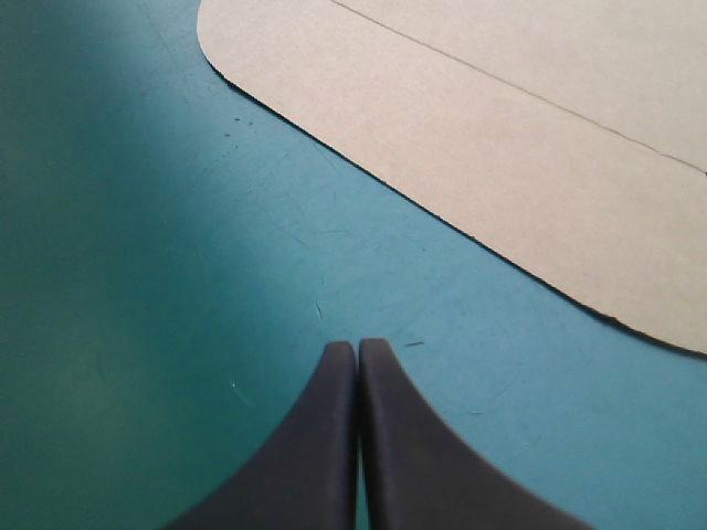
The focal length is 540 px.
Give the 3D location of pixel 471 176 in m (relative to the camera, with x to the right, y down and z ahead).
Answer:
(0.069, -0.035, 0.311)

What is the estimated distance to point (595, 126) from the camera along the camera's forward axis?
31.6 centimetres

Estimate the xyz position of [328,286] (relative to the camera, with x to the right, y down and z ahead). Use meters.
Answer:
(-0.011, 0.026, 0.290)

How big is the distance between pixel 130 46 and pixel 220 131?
124mm

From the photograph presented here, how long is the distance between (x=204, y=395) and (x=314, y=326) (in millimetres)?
63

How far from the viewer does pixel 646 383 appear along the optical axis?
0.799ft

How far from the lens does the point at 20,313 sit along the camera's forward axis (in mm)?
309

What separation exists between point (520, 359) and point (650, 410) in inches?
2.19

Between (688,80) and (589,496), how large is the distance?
24.3 cm

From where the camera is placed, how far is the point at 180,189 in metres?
0.34

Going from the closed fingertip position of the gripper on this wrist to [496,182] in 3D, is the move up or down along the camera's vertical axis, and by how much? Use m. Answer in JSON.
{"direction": "up", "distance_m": 0.062}

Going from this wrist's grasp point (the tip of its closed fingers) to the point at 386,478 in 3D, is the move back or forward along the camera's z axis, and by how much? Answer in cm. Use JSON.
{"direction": "back", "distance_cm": 5.1}

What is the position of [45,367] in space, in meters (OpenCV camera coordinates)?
(-0.159, 0.068, 0.290)

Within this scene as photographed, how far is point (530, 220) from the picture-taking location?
0.957ft

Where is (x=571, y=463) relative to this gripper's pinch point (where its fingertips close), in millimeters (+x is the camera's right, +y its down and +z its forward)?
(92, 63, 112)

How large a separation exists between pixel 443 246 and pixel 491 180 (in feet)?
0.17

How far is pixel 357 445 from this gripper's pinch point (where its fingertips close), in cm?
1.8

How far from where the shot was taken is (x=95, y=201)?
0.34 metres

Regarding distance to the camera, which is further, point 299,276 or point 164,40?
point 164,40

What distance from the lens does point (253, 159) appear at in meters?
0.34

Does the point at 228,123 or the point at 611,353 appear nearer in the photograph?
the point at 611,353

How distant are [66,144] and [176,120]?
76 millimetres

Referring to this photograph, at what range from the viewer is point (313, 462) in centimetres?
7.3

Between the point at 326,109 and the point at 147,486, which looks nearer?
the point at 147,486

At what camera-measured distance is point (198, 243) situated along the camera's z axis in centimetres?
31.6
